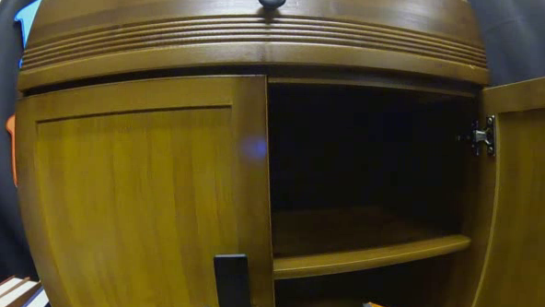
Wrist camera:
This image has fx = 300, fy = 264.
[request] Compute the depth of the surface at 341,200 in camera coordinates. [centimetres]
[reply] 61.8 cm.
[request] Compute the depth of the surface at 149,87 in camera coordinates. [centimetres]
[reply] 24.6 cm.
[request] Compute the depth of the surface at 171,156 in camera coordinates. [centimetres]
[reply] 25.6 cm.
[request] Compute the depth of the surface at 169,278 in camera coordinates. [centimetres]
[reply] 26.1 cm.
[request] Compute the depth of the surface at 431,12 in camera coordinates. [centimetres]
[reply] 29.1 cm.
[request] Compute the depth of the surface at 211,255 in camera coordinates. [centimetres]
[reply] 26.8 cm.
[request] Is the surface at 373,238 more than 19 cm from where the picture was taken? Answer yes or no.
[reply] Yes.
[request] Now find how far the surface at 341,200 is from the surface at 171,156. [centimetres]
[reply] 44.9 cm.
